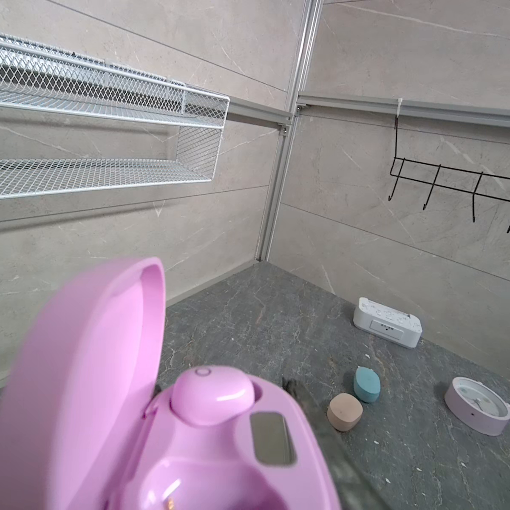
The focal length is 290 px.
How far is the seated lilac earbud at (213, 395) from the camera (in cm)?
7.2
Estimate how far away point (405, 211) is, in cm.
73.0
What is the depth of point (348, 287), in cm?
85.8
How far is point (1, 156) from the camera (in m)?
0.36
